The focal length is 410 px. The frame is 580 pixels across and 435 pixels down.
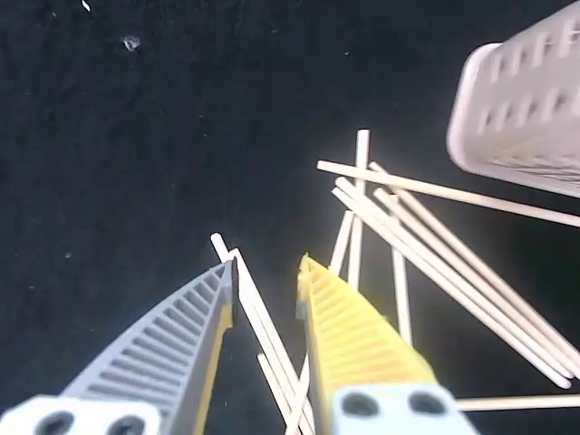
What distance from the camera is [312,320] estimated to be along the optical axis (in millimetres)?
105

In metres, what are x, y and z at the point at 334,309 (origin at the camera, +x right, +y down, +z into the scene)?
(0.014, 0.026, 0.108)

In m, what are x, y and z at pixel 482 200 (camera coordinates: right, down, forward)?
(0.114, -0.006, 0.234)

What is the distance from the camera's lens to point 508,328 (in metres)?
0.239

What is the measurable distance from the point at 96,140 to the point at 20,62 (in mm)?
54

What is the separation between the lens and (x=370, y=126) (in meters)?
0.225

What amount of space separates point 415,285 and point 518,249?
0.208 feet

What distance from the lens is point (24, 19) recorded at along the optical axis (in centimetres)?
21.0

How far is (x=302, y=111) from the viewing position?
0.222 m

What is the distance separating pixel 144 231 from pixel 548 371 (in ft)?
0.809

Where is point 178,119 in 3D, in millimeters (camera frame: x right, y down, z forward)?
(-53, -49, 217)

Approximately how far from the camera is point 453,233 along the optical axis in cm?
23.5

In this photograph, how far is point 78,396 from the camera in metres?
0.077

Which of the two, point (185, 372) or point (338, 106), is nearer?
point (185, 372)

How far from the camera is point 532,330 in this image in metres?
0.241

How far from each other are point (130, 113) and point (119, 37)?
39 millimetres

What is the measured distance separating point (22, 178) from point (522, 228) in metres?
0.274

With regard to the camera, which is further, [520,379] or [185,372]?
[520,379]

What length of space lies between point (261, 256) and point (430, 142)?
112 millimetres

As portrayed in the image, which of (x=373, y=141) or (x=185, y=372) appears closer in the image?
(x=185, y=372)

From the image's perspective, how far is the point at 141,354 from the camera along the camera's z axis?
0.090 metres
